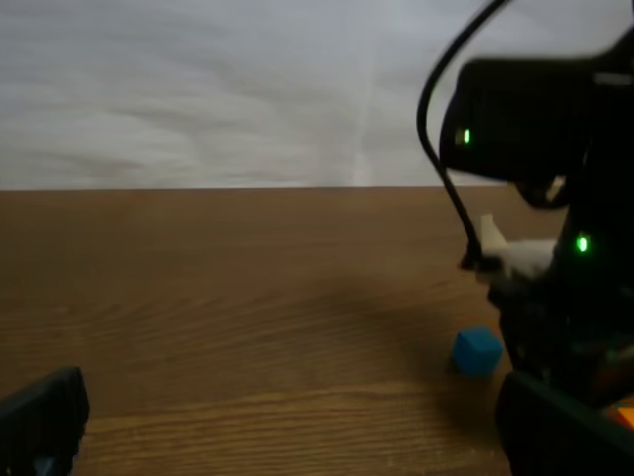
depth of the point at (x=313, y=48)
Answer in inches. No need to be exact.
22
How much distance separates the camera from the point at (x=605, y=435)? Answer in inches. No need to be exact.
3
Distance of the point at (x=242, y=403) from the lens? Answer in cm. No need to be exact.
30
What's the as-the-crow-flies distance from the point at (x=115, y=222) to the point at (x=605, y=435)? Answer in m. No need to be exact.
0.52
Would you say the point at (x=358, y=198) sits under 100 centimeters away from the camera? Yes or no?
yes
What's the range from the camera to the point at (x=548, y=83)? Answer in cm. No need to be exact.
22
